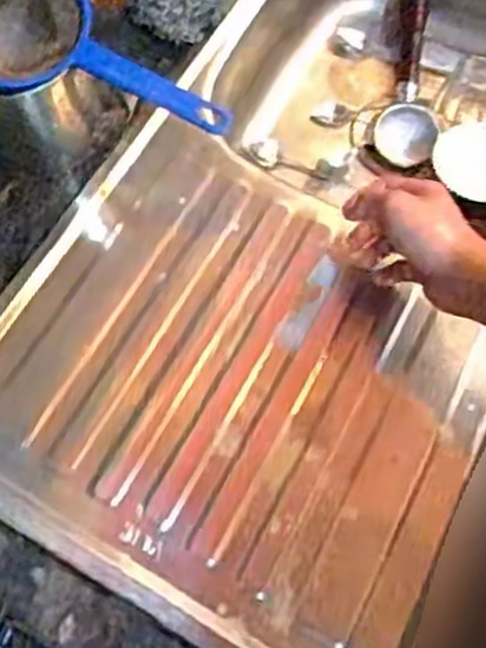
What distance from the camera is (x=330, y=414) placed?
0.680 metres

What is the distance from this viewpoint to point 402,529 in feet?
2.170

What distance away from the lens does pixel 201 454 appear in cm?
66.7

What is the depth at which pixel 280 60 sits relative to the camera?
40.63 inches

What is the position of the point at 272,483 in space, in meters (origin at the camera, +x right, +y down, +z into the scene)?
(0.020, 0.110, 0.663)

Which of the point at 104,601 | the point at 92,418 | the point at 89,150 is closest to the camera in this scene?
the point at 104,601

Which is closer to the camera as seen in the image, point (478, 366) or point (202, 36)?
point (478, 366)

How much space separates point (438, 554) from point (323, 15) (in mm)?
629

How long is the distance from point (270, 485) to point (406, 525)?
0.098 metres

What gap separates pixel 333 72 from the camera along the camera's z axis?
0.976 meters

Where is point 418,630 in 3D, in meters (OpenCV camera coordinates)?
(0.115, 0.198, 0.638)

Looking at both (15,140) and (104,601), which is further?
(15,140)

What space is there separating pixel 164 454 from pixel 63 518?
8.3 cm

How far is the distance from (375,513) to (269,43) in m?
0.587

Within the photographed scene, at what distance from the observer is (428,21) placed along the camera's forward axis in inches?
38.07

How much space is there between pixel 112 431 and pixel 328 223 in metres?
0.246

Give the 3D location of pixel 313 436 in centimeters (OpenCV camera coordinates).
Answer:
(5.1, 7.9, 67.5)

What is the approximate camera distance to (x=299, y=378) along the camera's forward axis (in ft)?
2.241

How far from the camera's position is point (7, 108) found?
0.737 meters

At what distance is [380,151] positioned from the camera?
0.940 m

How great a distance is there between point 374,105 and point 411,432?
0.427 m

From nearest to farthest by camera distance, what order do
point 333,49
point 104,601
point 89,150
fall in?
point 104,601, point 89,150, point 333,49
